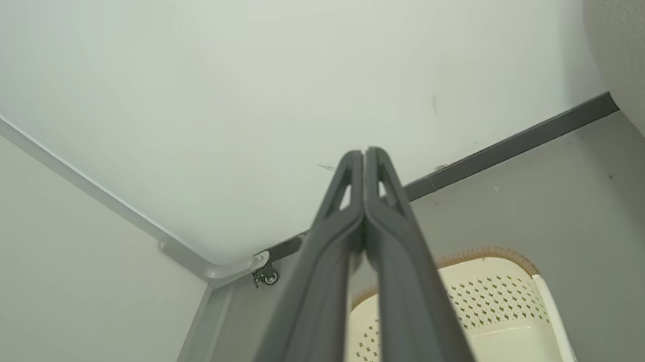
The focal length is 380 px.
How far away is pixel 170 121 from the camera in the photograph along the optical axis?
2.478ft

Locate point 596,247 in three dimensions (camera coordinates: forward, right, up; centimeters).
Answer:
(50.6, 38.2, -9.4)

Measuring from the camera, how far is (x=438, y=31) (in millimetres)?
553

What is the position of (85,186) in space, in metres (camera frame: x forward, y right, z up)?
(0.880, -0.530, -0.012)

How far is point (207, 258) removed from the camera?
42.29 inches

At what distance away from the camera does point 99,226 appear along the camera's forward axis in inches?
34.40

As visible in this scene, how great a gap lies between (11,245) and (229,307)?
507 millimetres

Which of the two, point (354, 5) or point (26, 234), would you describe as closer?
point (354, 5)

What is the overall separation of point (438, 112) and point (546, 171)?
21.3cm

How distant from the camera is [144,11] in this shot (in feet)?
1.967

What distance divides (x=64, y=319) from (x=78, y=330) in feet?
0.114

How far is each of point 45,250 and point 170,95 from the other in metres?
0.402

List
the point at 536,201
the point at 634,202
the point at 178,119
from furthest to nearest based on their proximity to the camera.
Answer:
the point at 178,119 > the point at 536,201 > the point at 634,202

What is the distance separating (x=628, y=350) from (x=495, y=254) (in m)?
0.186

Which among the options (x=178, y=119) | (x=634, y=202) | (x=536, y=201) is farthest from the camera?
(x=178, y=119)

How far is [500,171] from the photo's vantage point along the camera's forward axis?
2.314 feet

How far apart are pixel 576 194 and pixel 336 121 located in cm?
41.7

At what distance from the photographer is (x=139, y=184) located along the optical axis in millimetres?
893

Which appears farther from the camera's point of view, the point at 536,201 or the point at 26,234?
the point at 26,234

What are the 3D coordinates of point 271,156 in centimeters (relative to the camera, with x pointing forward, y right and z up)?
(78.7, -10.2, 5.1)

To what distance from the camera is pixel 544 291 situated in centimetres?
35.9

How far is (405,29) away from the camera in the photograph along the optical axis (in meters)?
0.559

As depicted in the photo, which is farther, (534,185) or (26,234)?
(26,234)
